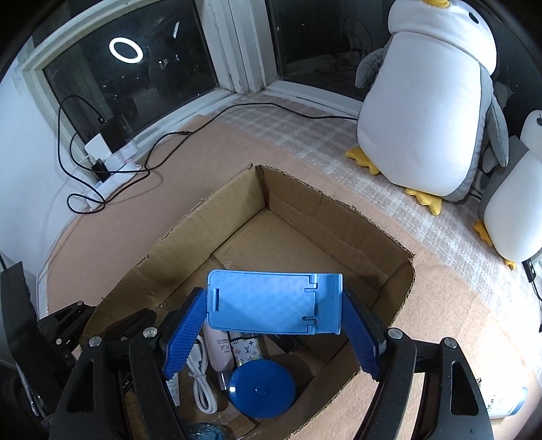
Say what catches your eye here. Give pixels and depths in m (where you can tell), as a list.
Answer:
- blue stand (274, 303): 0.109 m
- white tube (504, 404)
- box (190, 220): 0.169 m

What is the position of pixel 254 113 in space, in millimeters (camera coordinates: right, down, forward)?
(-35, -247, 371)

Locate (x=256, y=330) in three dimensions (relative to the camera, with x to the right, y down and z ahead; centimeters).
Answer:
(-0.8, 5.2, 10.6)

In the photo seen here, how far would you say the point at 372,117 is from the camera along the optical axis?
0.199 metres

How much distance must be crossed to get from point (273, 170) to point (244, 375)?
0.558ft

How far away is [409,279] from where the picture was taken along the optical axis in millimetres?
114

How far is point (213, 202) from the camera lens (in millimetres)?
178

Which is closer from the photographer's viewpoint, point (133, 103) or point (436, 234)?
point (436, 234)

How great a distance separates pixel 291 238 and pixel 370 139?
6.24 inches

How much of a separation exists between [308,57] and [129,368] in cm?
52.1

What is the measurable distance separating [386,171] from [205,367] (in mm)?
285

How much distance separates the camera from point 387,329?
73mm

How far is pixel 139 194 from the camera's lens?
294mm

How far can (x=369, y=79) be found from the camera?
19.2cm

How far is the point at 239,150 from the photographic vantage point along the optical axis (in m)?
0.305

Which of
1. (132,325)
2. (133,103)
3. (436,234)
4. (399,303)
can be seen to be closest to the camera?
(399,303)

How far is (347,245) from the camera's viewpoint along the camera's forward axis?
0.561 feet

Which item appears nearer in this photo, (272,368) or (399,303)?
(399,303)
